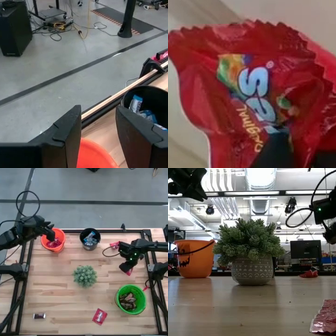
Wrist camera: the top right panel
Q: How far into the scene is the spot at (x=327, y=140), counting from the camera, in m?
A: 0.093 m.
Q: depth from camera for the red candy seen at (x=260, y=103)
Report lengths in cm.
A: 10.8 cm.
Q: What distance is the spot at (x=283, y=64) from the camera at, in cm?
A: 10.3 cm.
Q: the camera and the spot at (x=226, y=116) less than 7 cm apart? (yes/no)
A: No.
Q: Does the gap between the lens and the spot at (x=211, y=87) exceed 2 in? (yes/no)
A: Yes.
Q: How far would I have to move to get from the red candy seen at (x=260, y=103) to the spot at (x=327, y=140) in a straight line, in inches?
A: 1.0 in.
